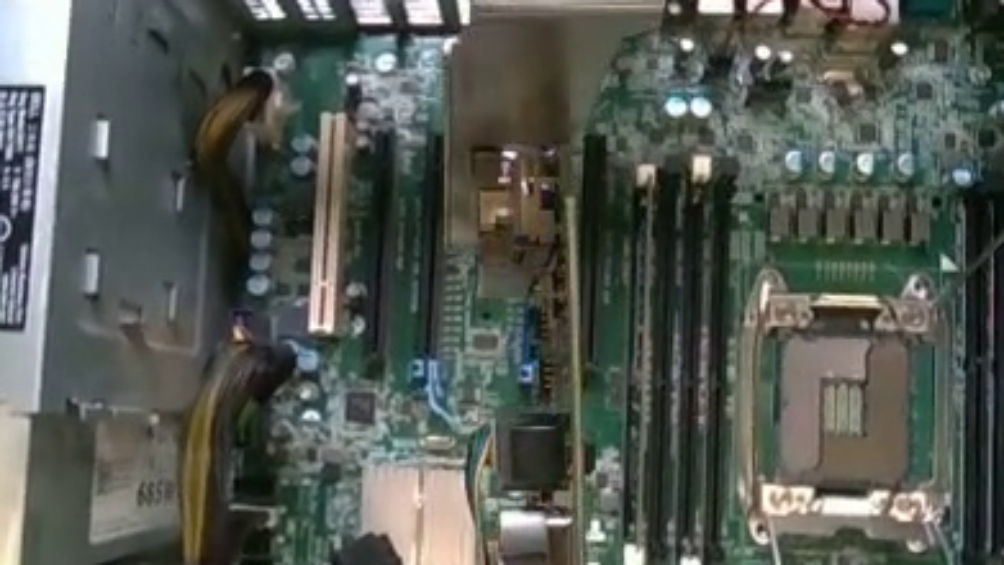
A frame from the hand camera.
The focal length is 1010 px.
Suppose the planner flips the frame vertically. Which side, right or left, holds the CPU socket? right
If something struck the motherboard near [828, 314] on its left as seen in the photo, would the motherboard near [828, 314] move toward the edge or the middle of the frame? the edge
